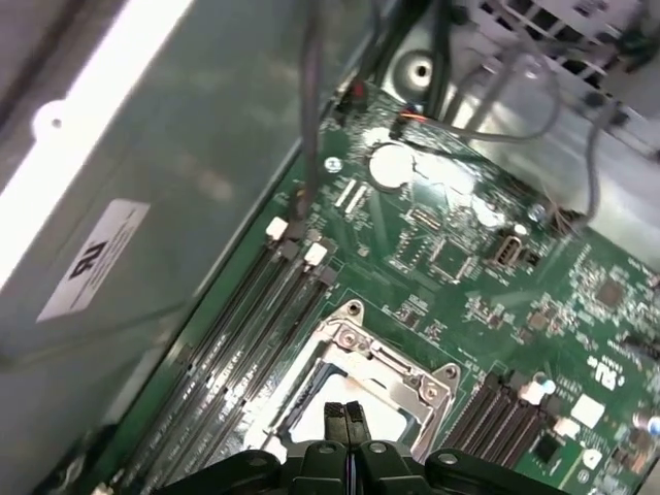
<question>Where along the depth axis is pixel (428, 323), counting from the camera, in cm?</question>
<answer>19.6 centimetres.</answer>
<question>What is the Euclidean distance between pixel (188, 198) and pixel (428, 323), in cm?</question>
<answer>12.8 centimetres.</answer>
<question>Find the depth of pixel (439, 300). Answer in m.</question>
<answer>0.196 metres.</answer>
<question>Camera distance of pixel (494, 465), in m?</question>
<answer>0.101 metres.</answer>
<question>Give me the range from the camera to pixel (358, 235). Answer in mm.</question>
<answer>196 millimetres.</answer>
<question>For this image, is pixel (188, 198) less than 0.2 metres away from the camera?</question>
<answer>Yes.</answer>
